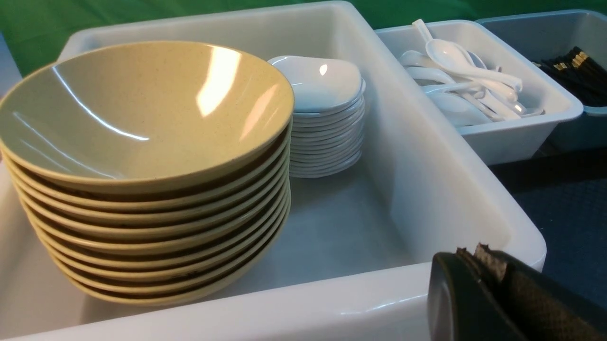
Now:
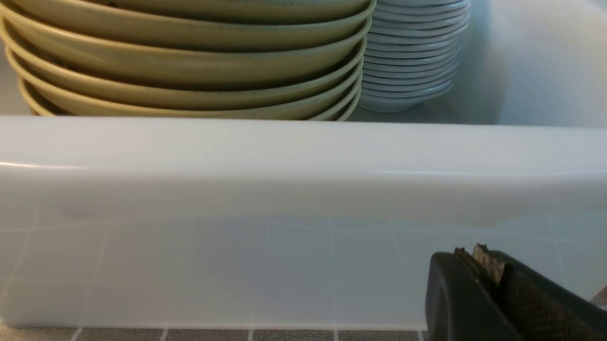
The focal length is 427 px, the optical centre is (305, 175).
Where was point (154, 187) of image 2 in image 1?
out of view
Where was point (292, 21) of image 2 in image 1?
[239, 203]
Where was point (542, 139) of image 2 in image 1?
[376, 284]
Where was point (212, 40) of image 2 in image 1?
[193, 230]
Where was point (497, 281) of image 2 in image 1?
on the gripper
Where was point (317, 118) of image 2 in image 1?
[264, 241]
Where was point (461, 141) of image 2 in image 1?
[336, 294]
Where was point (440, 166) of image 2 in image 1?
[326, 313]
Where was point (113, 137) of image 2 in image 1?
[159, 328]
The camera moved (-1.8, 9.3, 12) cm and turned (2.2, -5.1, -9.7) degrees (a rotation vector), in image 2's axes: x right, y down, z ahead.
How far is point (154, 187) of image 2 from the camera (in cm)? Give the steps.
In image 1: out of view, so can't triangulate
Depth ≈ 12.2 cm
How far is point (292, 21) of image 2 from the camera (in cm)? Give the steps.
In image 1: (239, 203)
Lens distortion: small
Corrected for the turn = (239, 203) rotated by (-2.2, 5.1, 9.7) degrees = (272, 211)
Shift in y = 211 − 21 = 190 px
Pixels from centre = 211 − 175 = 36 px
Depth = (focal length × move down − pixels from centre × move ahead) / shift = (427 × 9.3 − 36 × 12) / 190 = (3971.1 − 432) / 190 = 3539.1 / 190 = 18.6 cm
